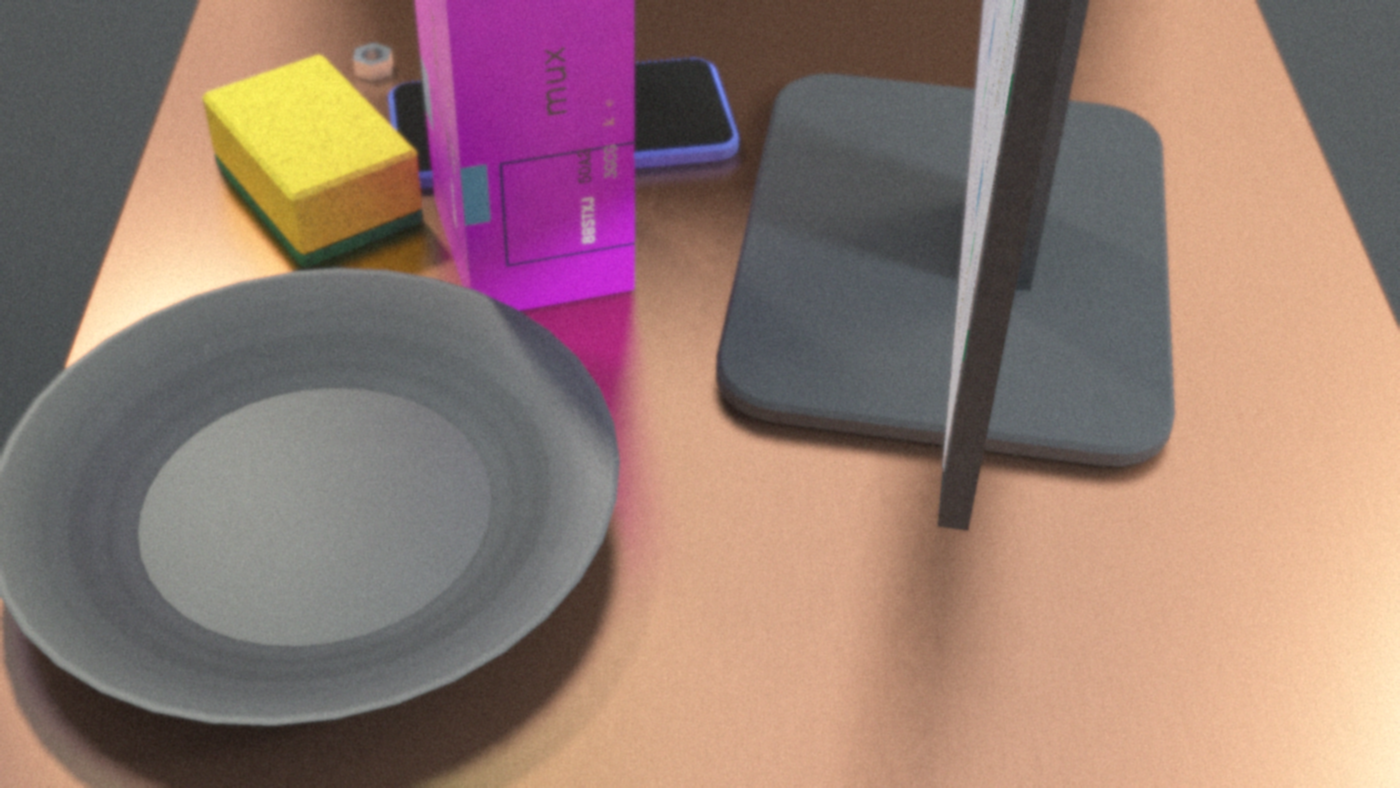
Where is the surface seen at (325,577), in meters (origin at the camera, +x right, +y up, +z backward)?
(-0.124, -0.061, -0.586)

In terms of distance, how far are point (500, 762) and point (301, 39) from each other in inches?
16.39

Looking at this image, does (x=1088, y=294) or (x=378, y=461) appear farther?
(x=1088, y=294)

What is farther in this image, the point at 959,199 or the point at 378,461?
the point at 959,199

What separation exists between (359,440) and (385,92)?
224mm

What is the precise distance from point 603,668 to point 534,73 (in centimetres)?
20.8

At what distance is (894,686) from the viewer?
1.852 feet

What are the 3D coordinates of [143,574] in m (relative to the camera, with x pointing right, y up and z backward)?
(-0.184, -0.060, -0.584)

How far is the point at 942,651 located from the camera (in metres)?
0.575

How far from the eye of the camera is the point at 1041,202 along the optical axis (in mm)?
661

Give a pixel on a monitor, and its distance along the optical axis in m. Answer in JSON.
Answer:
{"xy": [890, 260], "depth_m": 0.702}

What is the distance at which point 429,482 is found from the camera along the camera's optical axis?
0.618 metres

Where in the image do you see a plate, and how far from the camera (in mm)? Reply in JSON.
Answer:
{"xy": [304, 496], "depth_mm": 612}

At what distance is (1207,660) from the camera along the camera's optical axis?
57.5cm

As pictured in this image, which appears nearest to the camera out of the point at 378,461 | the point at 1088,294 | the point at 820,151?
the point at 378,461

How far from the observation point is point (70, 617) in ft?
1.818

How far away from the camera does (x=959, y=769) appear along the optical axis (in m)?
0.542

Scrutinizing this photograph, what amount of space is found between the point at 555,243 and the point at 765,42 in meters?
0.211

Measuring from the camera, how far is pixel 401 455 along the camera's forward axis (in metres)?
0.627
